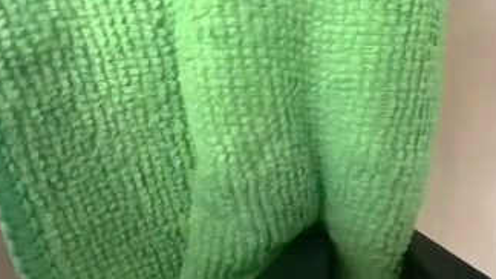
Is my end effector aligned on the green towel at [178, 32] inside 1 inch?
No.
